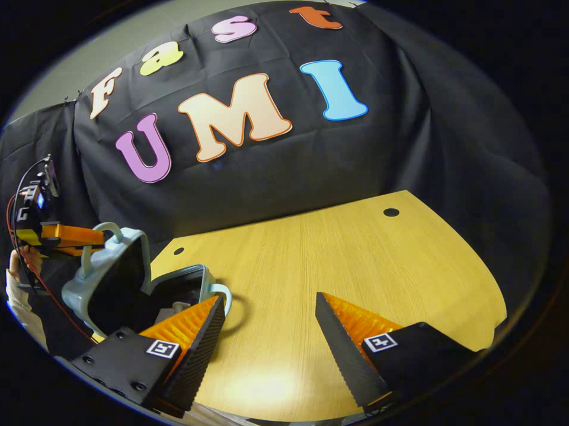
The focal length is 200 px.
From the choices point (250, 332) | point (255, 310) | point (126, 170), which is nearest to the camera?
point (250, 332)

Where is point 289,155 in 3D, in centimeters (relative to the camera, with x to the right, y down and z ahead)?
(2.1, -23.7, 66.7)

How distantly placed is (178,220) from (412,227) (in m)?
0.955

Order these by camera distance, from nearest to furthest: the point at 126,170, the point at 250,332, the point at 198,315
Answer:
the point at 198,315 < the point at 250,332 < the point at 126,170

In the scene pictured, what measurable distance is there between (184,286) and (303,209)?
0.557 m

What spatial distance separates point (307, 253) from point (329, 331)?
438mm

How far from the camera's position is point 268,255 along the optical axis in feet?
1.895

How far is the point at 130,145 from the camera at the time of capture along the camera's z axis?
0.596 m

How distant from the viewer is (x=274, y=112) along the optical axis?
0.592 m

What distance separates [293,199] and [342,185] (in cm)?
20.6

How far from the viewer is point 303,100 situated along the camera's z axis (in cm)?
57.2

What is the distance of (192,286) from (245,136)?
600 mm

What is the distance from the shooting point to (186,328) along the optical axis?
0.082m

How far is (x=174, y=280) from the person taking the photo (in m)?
0.466

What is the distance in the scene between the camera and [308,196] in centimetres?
74.9

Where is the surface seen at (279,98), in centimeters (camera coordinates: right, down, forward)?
(-0.7, -47.1, 57.1)

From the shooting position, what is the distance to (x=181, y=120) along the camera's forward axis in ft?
1.919

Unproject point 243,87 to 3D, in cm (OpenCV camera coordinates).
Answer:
(-13.8, -53.4, 54.6)

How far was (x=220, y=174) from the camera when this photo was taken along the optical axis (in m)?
0.697

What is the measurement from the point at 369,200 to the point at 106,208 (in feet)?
4.544

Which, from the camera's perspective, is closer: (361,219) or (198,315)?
(198,315)

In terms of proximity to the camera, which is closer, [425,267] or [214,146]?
[425,267]
